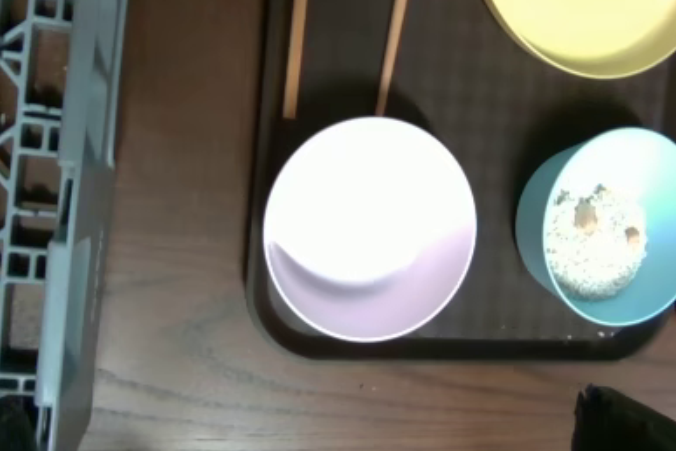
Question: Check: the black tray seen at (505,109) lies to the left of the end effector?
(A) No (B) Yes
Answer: A

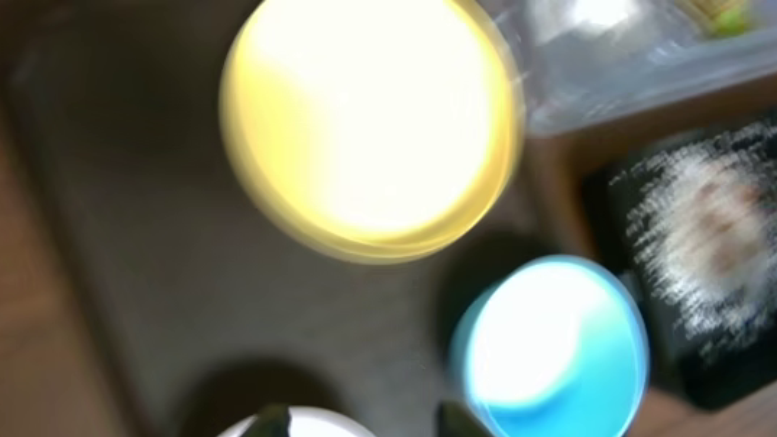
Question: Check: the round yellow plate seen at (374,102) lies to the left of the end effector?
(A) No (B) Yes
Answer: A

